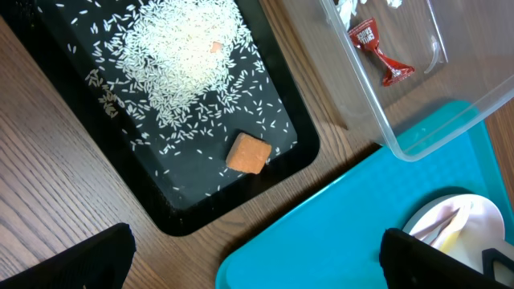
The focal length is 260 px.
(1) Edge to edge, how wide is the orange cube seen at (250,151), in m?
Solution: roughly 0.04 meters
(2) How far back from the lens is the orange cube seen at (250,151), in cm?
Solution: Estimated at 27 centimeters.
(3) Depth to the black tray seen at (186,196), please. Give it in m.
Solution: 0.29 meters or so.
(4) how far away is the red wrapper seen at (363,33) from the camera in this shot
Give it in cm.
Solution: Approximately 28 centimeters.
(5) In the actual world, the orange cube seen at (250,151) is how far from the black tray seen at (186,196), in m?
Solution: I'd say 0.09 meters.
